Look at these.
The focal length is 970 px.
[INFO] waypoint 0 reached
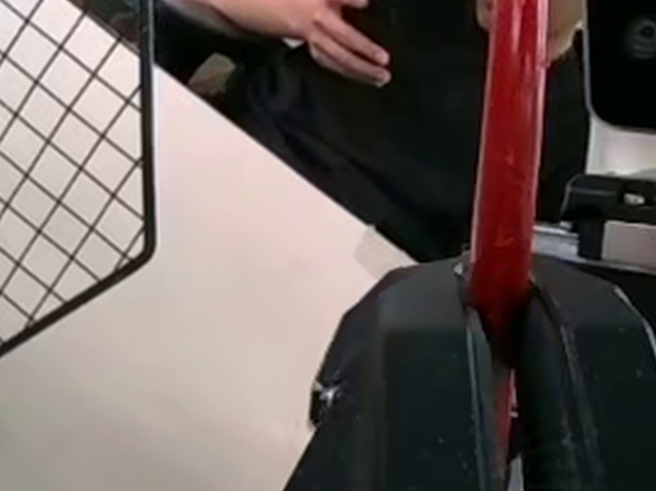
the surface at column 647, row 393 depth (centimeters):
7
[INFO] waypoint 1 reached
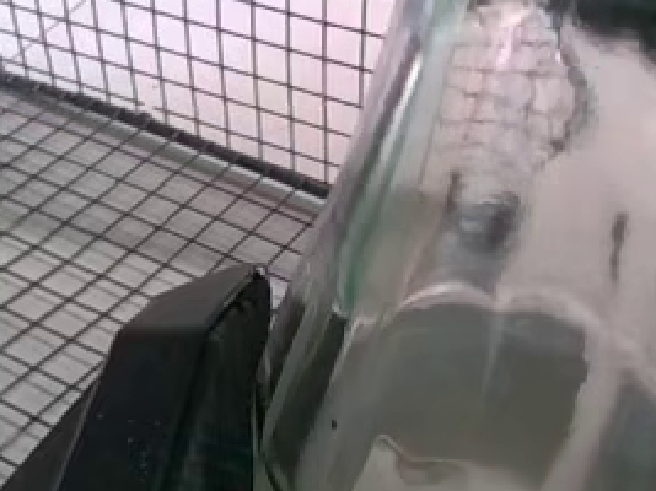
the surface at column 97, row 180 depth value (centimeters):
32
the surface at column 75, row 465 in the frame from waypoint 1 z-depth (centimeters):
7
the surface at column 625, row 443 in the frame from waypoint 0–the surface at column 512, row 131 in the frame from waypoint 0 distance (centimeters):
3
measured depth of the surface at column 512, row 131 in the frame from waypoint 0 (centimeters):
9
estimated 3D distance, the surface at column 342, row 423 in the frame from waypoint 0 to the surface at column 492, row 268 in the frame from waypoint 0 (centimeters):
2
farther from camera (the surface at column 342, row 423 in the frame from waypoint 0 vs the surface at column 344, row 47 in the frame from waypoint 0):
surface at column 344, row 47 in the frame from waypoint 0
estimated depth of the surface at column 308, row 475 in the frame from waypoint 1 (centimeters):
8
